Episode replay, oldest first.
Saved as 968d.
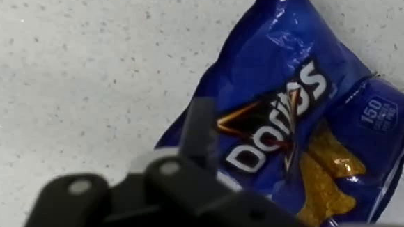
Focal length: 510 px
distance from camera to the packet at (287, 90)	24.1 cm.
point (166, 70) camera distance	30.1 cm.
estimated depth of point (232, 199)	9.9 cm.
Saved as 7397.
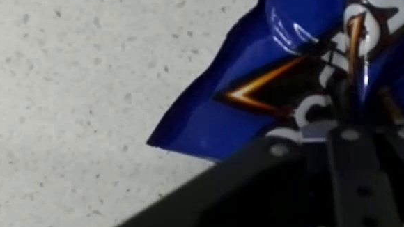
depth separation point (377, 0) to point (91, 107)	9.1 cm.
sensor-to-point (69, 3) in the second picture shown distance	21.1 cm.
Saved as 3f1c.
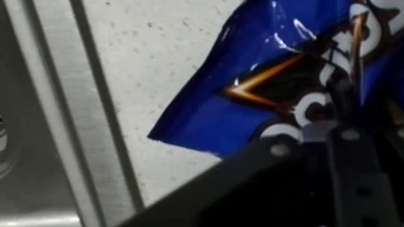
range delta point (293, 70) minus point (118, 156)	-19.6 cm.
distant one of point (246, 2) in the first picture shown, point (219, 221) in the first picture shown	Point (246, 2) in the first picture shown.
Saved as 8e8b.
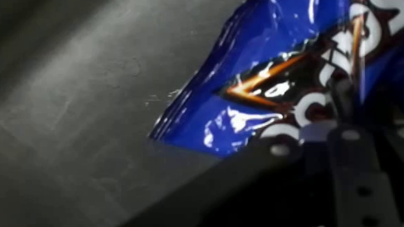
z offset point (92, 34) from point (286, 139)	32.5 cm.
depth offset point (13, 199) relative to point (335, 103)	36.0 cm.
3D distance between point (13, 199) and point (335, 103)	42.6 cm.
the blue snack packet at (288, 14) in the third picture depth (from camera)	14.7 cm.
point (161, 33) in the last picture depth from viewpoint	43.8 cm.
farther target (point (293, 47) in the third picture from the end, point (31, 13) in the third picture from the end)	Point (31, 13) in the third picture from the end.
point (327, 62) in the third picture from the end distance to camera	14.6 cm.
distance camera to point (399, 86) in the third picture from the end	14.7 cm.
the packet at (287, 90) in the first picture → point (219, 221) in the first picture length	15.5 cm.
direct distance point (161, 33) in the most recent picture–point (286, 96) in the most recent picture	29.6 cm.
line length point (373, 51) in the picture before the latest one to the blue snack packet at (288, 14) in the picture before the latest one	2.7 cm.
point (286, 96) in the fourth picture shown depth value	15.4 cm.
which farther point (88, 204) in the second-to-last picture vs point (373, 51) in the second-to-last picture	Point (88, 204) in the second-to-last picture.
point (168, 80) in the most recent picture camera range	45.6 cm.
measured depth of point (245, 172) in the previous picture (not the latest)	11.1 cm.
